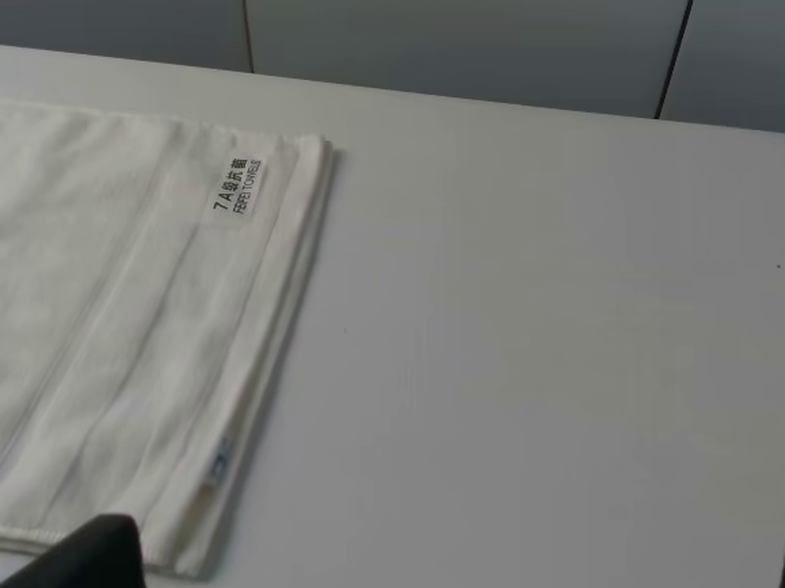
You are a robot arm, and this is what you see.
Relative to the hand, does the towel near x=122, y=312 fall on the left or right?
left
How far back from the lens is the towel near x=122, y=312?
approx. 482 millimeters
